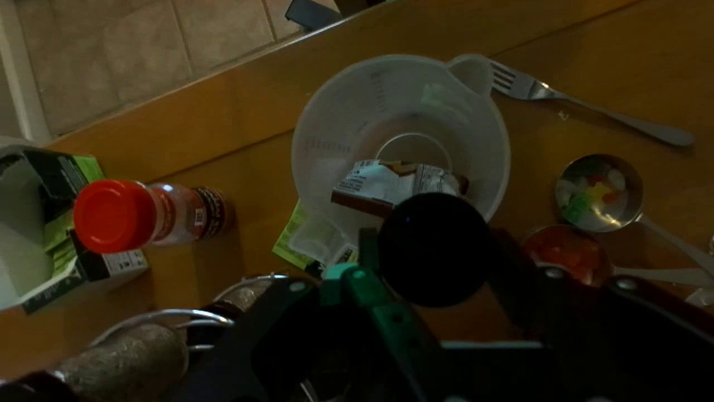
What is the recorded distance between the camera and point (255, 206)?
0.404 meters

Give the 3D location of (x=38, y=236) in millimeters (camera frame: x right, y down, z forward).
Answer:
(-319, 33, 407)

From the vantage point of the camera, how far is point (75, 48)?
60.10 inches

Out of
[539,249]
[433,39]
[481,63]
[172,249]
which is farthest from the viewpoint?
[172,249]

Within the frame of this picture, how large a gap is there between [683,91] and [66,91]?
1835 mm

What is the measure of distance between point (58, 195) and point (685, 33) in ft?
1.798

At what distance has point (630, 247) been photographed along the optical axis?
33.6 centimetres

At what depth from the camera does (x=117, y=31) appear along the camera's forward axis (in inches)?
58.51

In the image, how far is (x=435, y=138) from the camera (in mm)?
358

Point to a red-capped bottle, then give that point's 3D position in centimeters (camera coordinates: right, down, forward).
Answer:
(167, 215), at (-14.7, 0.9, 31.1)

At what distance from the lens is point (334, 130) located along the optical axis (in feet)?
1.039

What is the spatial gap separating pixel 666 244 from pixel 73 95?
1819 millimetres

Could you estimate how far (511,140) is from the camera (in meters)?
0.358

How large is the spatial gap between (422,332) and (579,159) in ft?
0.945

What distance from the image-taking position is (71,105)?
151.9 centimetres

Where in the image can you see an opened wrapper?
[391,187]

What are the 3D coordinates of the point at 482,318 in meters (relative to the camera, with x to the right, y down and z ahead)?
(0.108, 0.102, 0.363)

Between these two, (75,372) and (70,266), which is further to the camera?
(70,266)

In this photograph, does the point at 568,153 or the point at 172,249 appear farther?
the point at 172,249

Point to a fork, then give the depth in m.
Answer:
(521, 89), 0.351 m
